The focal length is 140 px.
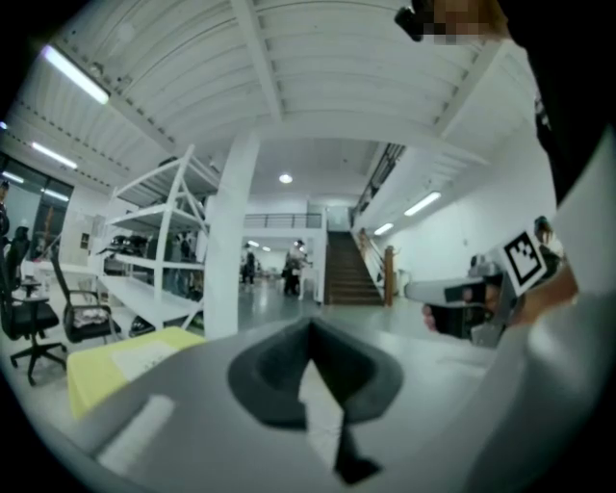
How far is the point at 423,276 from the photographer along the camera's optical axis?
10.810 feet

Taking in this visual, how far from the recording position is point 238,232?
1358mm

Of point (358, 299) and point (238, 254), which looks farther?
point (358, 299)

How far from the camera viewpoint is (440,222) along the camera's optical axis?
2.750 metres

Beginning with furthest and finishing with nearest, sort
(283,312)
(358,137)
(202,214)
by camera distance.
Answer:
(283,312)
(358,137)
(202,214)

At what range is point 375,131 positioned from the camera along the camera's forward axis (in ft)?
4.315

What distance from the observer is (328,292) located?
10.122 feet

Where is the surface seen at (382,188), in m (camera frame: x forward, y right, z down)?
(3.277, 1.853, -1.505)

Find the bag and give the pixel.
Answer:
[143,357]

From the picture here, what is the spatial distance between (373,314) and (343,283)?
1242mm

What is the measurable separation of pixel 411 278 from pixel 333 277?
2.532 metres

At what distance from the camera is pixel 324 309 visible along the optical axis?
8.686ft

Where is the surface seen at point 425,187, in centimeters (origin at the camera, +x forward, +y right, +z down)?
(257.4, 259.7, -135.0)

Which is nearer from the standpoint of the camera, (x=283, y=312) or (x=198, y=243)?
(x=283, y=312)

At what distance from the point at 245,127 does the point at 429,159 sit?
8.857 feet

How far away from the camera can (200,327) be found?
1.233m

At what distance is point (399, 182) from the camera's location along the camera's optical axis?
2.478 metres

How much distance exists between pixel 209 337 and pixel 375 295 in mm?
3321
